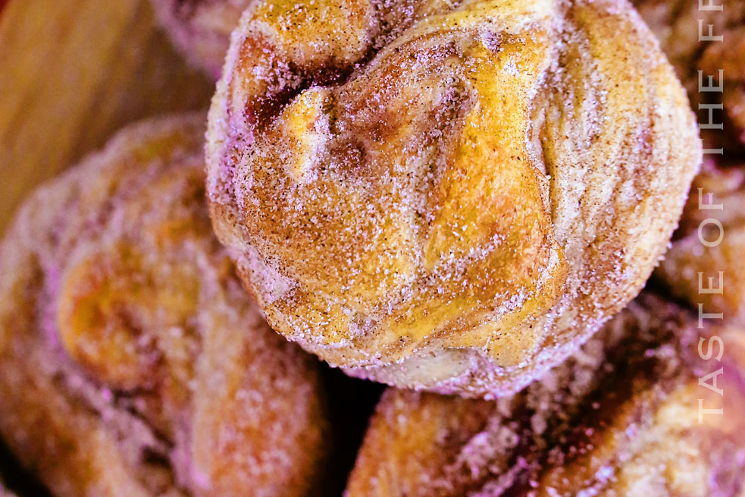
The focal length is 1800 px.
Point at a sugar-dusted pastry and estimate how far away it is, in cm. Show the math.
Location: (444, 158)
Edges: (211, 141), (690, 174)
Apparent span = √((690 - 211)² + (174 - 141)²) = 480 px
Actual span ≈ 7.6 cm
Distance = focal length · actual span / apparent span = 1800 · 7.6 / 480 = 28.5 cm
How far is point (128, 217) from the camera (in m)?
0.362
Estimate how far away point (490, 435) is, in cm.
33.7
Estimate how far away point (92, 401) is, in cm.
36.7
